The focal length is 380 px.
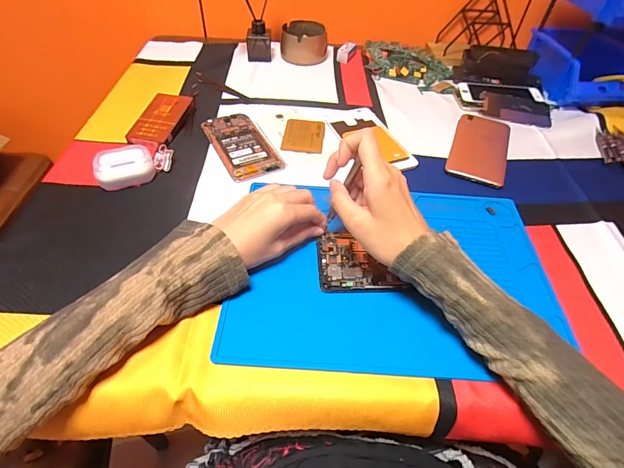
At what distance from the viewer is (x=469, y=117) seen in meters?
0.57

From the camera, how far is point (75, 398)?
0.28m

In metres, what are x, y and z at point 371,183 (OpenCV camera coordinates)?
(0.049, -0.041, 0.308)

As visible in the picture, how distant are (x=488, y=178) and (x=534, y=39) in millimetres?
378

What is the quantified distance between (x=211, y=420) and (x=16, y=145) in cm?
117.1

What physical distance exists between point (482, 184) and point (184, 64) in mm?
544

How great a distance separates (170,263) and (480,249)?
1.046 feet

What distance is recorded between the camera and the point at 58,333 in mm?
276

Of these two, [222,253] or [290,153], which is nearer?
[222,253]

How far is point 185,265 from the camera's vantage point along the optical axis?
1.038 feet

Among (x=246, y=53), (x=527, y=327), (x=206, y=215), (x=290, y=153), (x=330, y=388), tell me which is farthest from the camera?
(x=246, y=53)

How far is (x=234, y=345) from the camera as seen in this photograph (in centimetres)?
32.5

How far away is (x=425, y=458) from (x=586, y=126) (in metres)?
0.56

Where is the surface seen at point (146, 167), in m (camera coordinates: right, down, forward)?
(-0.201, -0.080, 0.456)

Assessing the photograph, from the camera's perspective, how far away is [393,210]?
31.0 cm

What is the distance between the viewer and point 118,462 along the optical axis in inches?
32.73

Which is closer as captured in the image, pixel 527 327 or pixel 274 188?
pixel 527 327

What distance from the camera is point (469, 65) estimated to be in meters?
0.66

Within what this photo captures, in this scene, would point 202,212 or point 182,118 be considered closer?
point 202,212

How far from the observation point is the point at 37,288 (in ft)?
1.19

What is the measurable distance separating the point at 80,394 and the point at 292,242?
21.1 centimetres

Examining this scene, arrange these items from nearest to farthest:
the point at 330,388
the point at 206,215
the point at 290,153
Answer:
1. the point at 330,388
2. the point at 206,215
3. the point at 290,153

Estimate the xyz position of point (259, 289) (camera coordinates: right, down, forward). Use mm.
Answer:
(-50, 53, 361)
